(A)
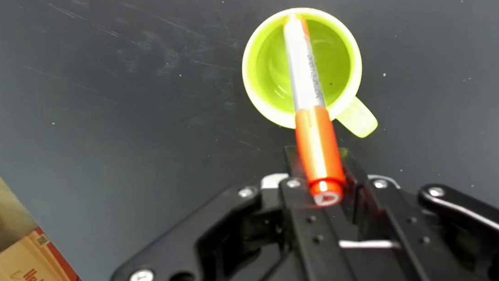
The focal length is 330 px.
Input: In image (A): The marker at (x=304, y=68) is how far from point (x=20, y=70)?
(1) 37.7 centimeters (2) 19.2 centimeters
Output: (1) 37.7 centimeters
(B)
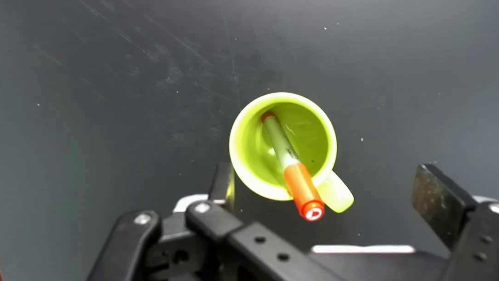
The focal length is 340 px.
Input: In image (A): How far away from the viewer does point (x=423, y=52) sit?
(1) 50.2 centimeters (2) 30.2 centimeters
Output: (2) 30.2 centimeters
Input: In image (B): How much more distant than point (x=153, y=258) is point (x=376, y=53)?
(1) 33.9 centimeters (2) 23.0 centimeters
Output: (2) 23.0 centimeters
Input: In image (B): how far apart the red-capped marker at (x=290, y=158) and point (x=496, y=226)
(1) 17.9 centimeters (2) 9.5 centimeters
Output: (1) 17.9 centimeters
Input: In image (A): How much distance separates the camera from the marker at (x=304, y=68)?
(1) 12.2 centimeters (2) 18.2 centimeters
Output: (2) 18.2 centimeters
